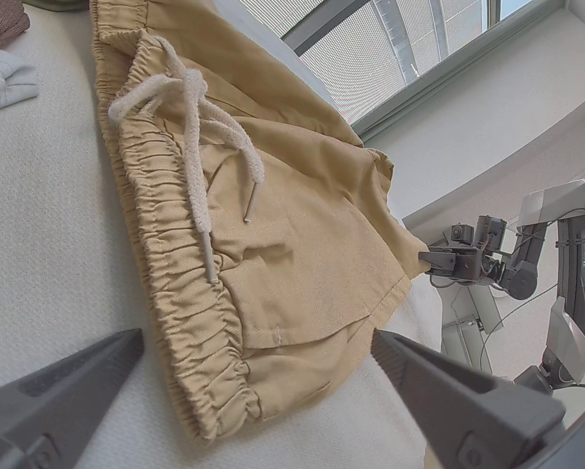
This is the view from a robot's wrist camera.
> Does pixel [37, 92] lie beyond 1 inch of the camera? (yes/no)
Yes.
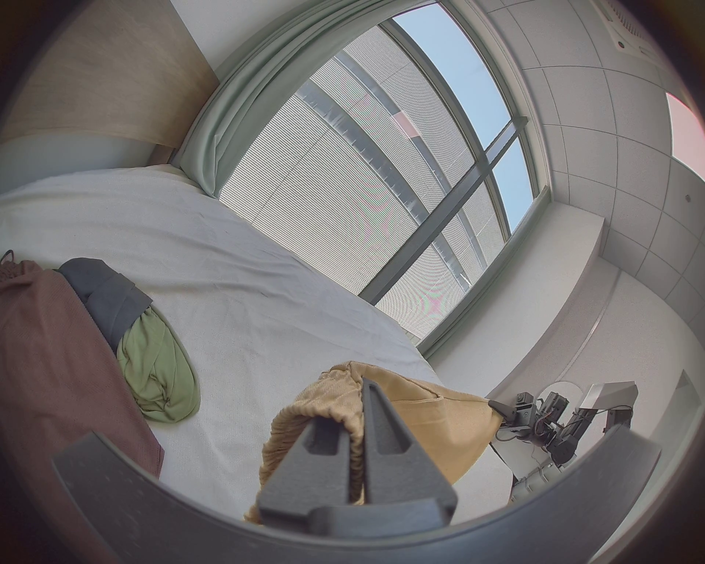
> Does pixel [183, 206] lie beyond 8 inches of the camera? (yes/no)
Yes.
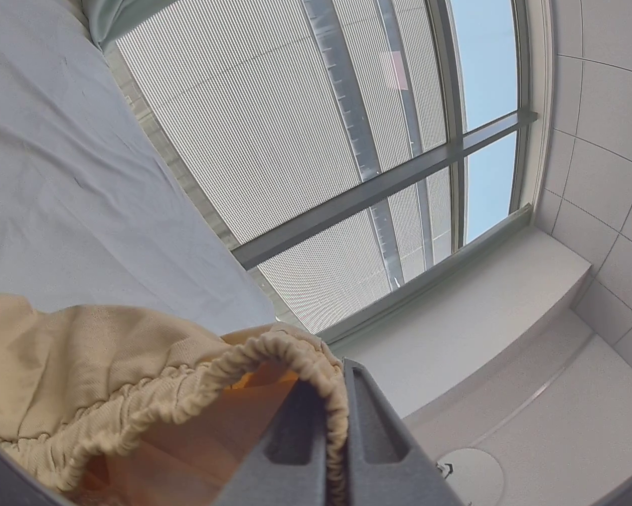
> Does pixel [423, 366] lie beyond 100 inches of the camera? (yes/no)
No.
